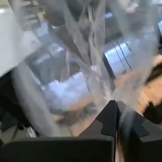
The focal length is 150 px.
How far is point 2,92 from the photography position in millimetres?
643

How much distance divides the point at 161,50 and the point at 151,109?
7.518 feet

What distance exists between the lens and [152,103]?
52.6 centimetres

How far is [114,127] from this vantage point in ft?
0.221

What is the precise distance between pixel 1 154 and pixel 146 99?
63.8 cm

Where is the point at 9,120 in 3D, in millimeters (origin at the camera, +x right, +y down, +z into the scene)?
(-750, 422, 1662)

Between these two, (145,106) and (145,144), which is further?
(145,106)

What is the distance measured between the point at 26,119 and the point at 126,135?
68.8cm

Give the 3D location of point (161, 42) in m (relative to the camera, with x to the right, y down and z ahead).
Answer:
(1.434, -0.689, 2.412)

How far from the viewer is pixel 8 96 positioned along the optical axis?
2.132 ft

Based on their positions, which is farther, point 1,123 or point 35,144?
point 1,123

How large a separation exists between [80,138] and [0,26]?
3071 millimetres

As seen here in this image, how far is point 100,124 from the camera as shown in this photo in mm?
68

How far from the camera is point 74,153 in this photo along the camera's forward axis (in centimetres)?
3.7

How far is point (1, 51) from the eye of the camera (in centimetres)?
262.1

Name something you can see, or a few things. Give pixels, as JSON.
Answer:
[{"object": "bag", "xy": [92, 67]}]

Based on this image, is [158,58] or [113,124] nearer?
[113,124]

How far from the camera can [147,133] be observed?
0.186ft
